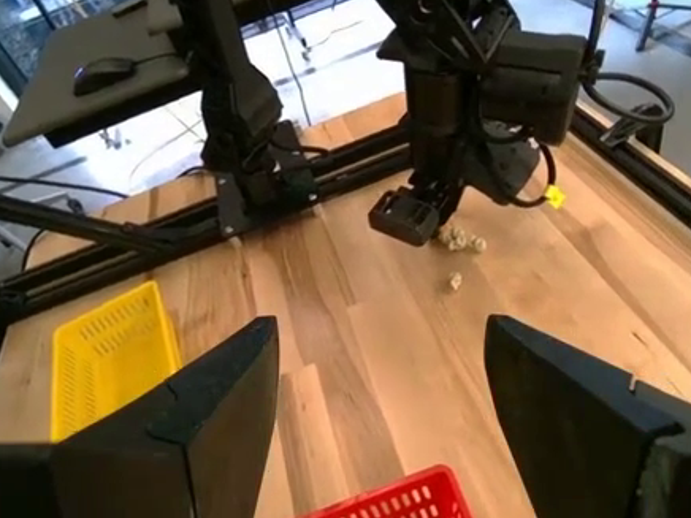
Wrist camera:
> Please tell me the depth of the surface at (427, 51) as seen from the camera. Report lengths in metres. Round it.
0.38
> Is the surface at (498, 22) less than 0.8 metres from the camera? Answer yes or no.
Yes.
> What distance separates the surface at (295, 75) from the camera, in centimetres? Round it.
277
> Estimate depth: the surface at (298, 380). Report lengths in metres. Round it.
0.46
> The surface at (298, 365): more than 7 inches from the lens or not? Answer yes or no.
Yes.
